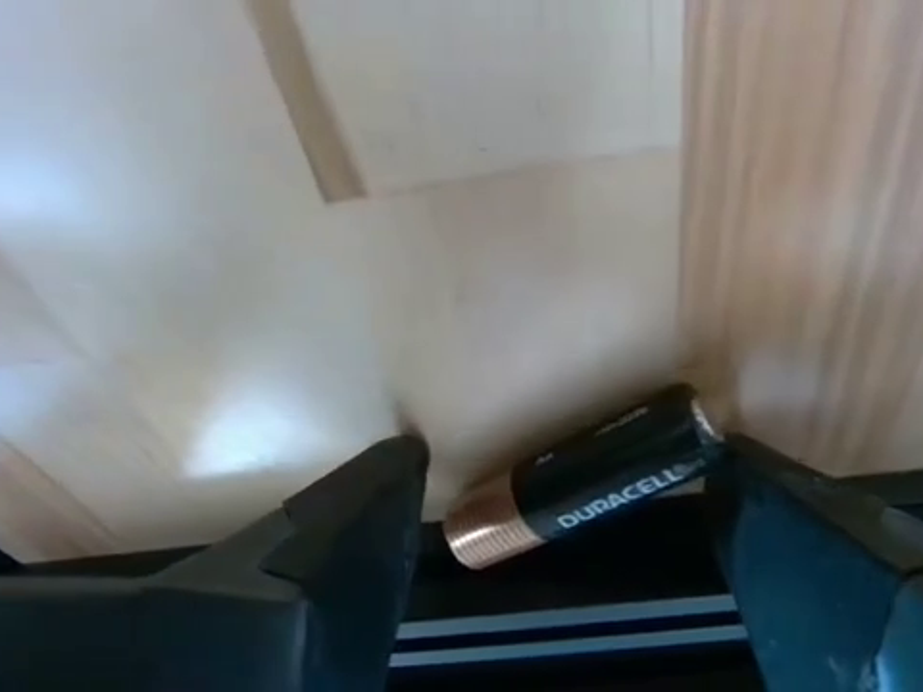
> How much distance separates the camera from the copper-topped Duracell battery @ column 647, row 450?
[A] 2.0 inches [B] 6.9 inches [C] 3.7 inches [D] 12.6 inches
C
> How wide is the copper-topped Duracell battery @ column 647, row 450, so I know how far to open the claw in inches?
0.5 inches
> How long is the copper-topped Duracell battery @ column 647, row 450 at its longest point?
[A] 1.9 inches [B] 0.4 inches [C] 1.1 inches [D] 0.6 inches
A
